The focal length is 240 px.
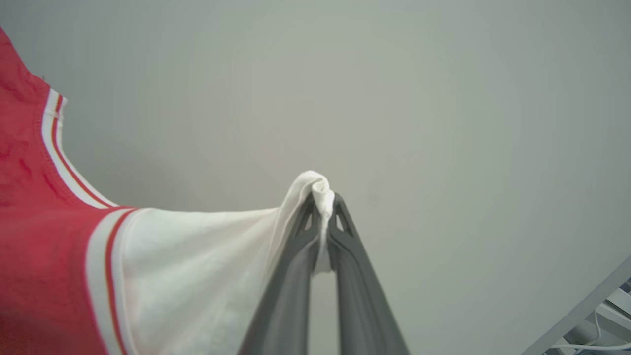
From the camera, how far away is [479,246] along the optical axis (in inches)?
14.39

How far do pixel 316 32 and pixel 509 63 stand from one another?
26.7 cm

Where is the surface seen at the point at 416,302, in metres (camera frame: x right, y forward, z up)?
(0.169, 0.402, -0.211)

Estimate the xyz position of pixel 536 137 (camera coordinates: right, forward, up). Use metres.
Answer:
(0.307, 0.328, 0.055)

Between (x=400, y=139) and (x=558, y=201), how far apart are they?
0.245m

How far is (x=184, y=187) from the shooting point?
424 millimetres

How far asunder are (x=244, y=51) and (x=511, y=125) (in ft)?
1.319

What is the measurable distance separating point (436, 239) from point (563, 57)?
0.987 feet

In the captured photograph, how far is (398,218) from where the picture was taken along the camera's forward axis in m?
0.381

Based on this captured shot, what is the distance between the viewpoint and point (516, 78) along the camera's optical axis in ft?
1.049

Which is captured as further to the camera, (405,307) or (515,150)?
(405,307)

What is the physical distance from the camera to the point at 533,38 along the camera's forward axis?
0.306 metres

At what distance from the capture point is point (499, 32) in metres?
0.311

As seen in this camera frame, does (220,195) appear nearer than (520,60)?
No

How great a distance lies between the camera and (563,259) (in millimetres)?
352

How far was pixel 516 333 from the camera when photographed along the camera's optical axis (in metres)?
0.368

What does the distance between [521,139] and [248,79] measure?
407mm

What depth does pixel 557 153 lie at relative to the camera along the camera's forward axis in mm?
328

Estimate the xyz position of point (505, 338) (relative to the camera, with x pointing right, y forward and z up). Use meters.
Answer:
(0.309, 0.380, -0.264)

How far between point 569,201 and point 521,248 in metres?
0.094

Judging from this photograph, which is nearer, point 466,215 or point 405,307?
point 466,215
